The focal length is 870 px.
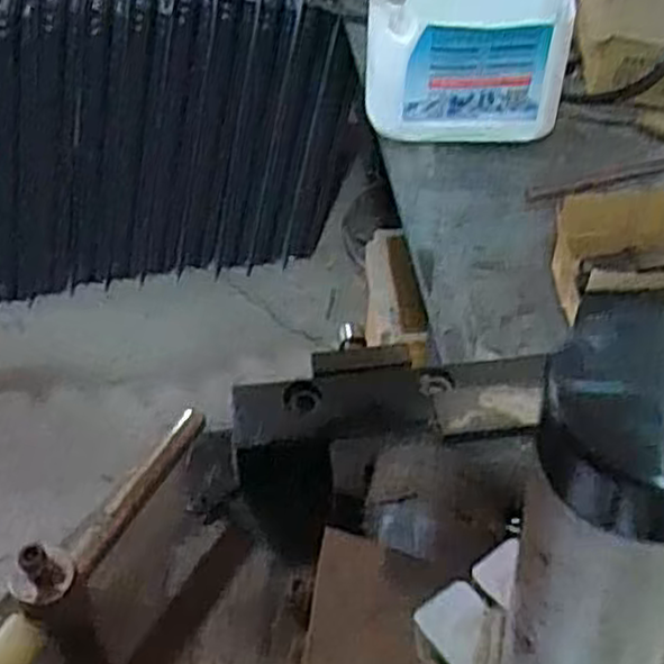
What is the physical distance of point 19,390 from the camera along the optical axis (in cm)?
170.6

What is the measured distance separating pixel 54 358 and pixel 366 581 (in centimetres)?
147.5

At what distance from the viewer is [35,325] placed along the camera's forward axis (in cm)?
179.4

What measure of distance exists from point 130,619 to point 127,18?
1374 millimetres

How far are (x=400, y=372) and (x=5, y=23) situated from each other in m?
1.21

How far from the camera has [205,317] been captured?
181.6 cm

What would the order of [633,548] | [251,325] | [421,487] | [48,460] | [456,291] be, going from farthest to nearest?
[251,325], [48,460], [456,291], [421,487], [633,548]

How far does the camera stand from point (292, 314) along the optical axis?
180.9cm

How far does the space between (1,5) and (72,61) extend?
0.24m

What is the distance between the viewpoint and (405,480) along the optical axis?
1.399 feet

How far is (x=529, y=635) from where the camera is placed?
0.586 ft

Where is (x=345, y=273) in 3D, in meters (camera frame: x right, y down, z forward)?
(0.029, -0.128, 1.907)

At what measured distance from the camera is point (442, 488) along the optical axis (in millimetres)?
420

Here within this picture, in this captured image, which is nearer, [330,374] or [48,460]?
[330,374]

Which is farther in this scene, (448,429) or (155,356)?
(155,356)

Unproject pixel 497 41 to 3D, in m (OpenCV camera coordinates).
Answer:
(0.162, -0.286, 0.858)

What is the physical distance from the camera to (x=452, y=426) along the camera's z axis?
47.7 cm

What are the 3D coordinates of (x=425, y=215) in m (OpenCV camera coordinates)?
(0.098, -0.123, 0.921)

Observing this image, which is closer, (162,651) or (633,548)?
(633,548)

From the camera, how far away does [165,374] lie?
1722mm

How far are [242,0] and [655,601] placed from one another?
1.60 meters

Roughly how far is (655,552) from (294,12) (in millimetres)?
1582

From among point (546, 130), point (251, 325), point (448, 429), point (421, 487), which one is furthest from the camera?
point (251, 325)
